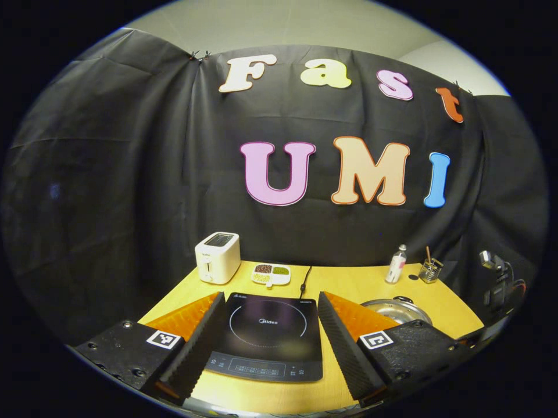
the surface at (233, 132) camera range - 73.2 cm
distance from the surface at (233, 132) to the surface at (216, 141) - 9.2 cm
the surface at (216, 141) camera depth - 74.5 cm
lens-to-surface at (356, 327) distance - 7.9 cm
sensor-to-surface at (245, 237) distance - 81.9 cm
